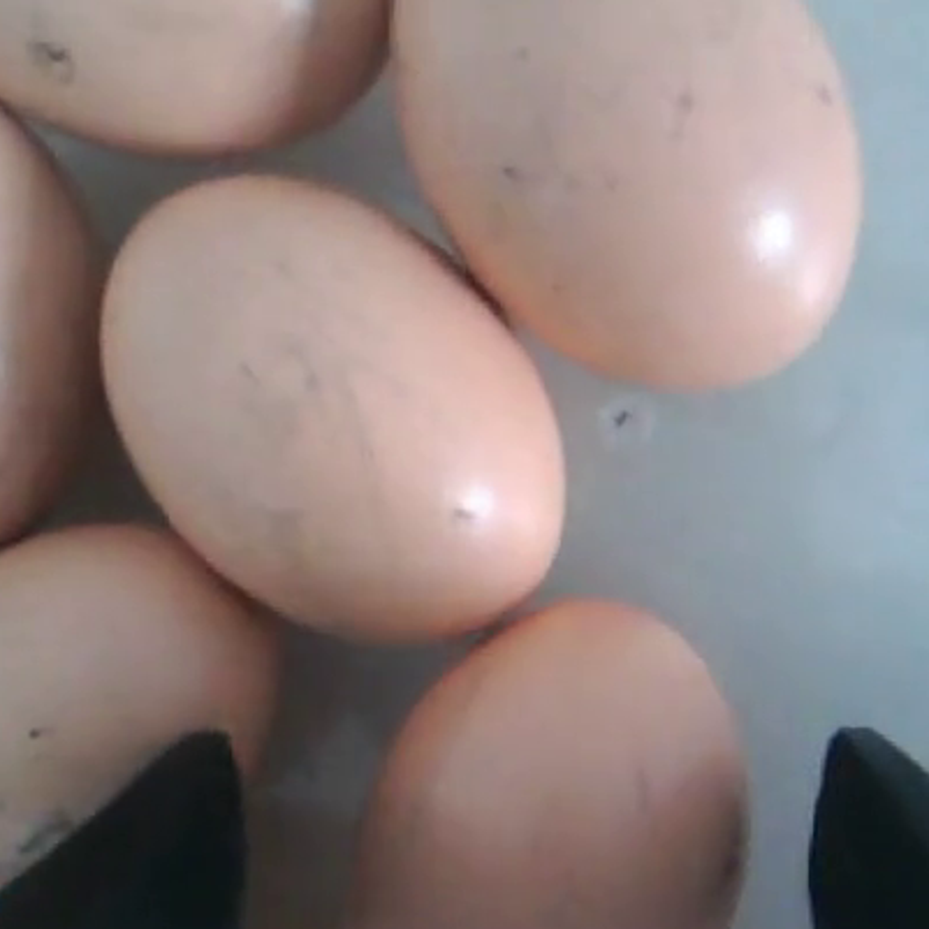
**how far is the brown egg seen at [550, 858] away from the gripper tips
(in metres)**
0.013 metres

